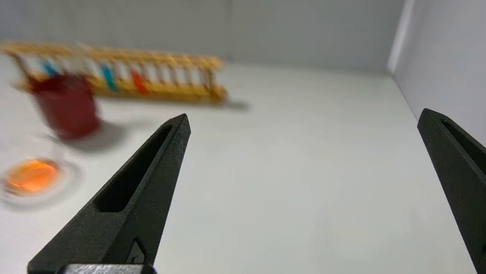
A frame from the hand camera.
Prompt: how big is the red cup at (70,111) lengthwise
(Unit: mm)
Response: 105 mm

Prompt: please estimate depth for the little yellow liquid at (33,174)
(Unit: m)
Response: 0.414 m

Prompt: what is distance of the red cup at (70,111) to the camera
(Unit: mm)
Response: 443 mm

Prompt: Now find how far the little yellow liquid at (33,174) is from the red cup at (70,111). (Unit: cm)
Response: 10.0 cm

